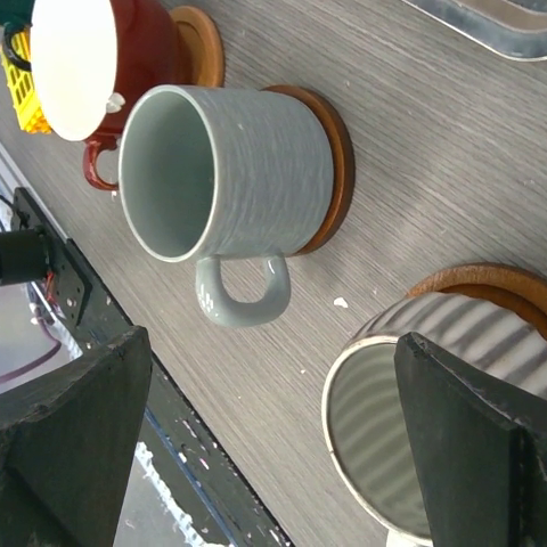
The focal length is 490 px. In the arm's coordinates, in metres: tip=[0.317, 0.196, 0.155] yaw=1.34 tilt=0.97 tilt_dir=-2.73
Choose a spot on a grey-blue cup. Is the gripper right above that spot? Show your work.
Grey-blue cup: at (226, 153)
Going straight down, the gripper lands at: (413, 296)
Offset right in the image ≈ -0.079 m
Offset up in the image ≈ 0.064 m
Image right, in the arm's axes = (cos(yaw), sin(yaw)) = (cos(1.34), sin(1.34)) = (0.229, 0.973)
Image up, in the arm's axes = (-sin(yaw), cos(yaw)) = (-0.973, 0.229)
Move = offset right * image right + offset up * image up = -0.079 * (0.229, 0.973) + 0.064 * (-0.973, 0.229) = (-0.080, -0.062) m
Goal = tip + move = (0.317, 0.196) + (-0.080, -0.062) = (0.237, 0.134) m
Length of the move = sqrt((-0.080)^2 + (-0.062)^2) = 0.101 m
Lined up (within 0.02 m)? 0.101 >= 0.02, so no
